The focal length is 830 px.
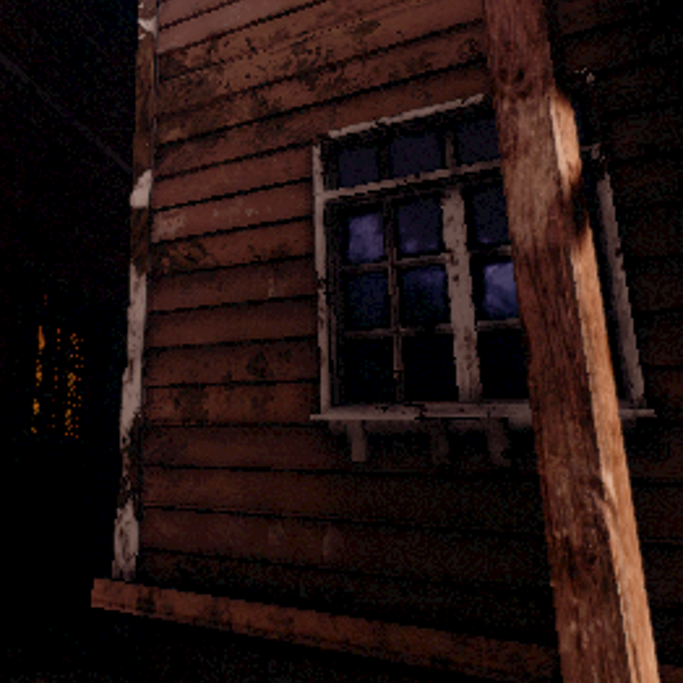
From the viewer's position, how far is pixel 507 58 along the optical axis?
2116 millimetres

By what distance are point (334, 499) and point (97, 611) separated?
522 cm

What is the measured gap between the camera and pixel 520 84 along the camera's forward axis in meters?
2.09

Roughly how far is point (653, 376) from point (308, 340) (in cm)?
155

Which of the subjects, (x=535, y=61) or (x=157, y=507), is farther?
(x=157, y=507)

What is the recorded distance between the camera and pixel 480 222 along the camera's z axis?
10682 mm

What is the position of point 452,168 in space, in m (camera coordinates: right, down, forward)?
(0.52, -0.85, 4.14)

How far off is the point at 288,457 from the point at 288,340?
1.90ft

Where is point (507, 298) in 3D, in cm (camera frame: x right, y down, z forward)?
(197, -62, 1116)

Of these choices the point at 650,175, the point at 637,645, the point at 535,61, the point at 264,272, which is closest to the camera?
the point at 637,645

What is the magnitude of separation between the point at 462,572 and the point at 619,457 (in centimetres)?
208

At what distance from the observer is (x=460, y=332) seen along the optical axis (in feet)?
13.6

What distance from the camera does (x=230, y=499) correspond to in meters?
4.57

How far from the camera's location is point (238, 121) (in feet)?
15.8

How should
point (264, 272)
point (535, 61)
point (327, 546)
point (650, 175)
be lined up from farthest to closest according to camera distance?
point (264, 272) → point (327, 546) → point (650, 175) → point (535, 61)

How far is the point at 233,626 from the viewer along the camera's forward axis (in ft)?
14.3

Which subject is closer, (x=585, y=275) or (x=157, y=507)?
(x=585, y=275)

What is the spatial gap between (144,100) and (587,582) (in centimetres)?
418

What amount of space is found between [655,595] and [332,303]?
174 centimetres

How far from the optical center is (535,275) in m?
2.04

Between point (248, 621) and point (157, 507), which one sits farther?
point (157, 507)

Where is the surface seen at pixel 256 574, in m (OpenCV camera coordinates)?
(-0.45, 1.11, 4.47)

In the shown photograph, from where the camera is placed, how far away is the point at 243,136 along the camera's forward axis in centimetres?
480
